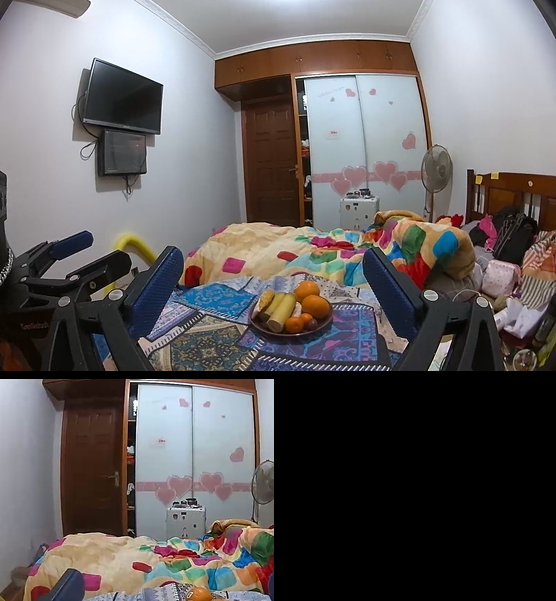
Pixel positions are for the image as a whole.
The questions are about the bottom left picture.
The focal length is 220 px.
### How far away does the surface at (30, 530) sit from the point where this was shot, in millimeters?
About 2114 mm

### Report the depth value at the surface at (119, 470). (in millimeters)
About 2911 mm

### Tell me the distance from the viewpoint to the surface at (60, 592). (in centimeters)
About 9.2 cm

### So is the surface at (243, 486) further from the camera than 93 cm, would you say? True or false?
True

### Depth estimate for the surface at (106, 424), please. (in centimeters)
About 291.2 cm

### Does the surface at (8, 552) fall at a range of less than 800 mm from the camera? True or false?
False

